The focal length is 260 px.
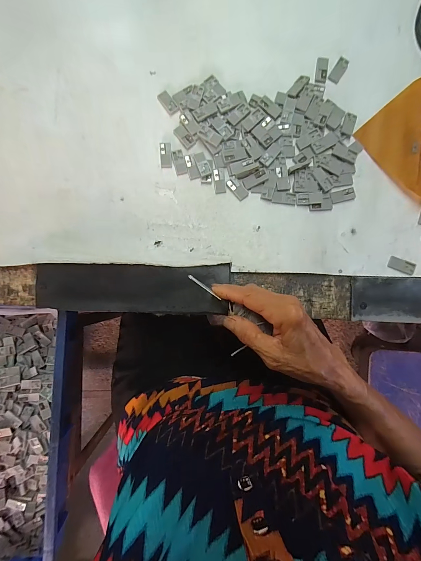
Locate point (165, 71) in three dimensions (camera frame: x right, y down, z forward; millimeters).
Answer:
(-54, -252, 319)

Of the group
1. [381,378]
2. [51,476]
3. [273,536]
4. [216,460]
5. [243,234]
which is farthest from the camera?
[381,378]

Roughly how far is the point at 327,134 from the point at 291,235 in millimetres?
132

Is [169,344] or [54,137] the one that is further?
[169,344]

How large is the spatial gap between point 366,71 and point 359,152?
103 mm

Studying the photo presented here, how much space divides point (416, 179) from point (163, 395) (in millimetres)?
408

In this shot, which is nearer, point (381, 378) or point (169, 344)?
point (169, 344)

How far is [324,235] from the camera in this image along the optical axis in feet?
1.015

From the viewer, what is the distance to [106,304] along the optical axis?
0.292 meters

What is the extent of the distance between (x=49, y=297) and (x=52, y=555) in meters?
0.418

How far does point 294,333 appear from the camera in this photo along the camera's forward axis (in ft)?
0.720

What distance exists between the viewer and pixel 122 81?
1.045 ft

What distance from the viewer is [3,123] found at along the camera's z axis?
31.1 cm

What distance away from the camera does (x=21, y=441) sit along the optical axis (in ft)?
1.351

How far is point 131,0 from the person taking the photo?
32.7cm

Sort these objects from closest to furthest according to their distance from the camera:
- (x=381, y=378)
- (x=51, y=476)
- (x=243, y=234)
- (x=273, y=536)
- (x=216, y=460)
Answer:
(x=273, y=536), (x=216, y=460), (x=243, y=234), (x=51, y=476), (x=381, y=378)

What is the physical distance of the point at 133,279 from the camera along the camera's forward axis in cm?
29.3

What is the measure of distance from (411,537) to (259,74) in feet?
1.507

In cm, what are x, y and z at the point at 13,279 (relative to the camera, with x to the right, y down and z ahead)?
(-22.6, -0.1, 30.4)

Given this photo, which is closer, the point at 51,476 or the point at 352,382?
the point at 352,382

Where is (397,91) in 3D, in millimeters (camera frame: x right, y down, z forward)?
(224, -226, 316)

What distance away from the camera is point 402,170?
31.2 centimetres

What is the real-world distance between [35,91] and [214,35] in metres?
0.227
